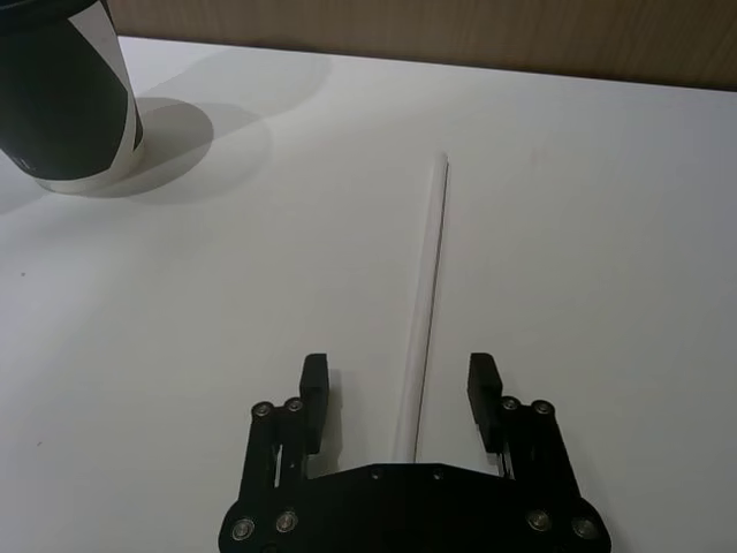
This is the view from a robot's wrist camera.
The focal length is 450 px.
> closest to cam between the surface at (470, 65) and the straw at (432, 255)? Tell me briefly.
The straw at (432, 255), by the look of it.
> closest to cam between the surface at (515, 240) and the surface at (450, 338)? Tell me briefly.
The surface at (450, 338), by the look of it.
> closest to cam between the surface at (247, 191) and the surface at (437, 433)? Tell me briefly.
The surface at (437, 433), by the look of it.
> closest to cam between the surface at (332, 259) and the surface at (156, 437)? Tell me briefly.
The surface at (156, 437), by the look of it.
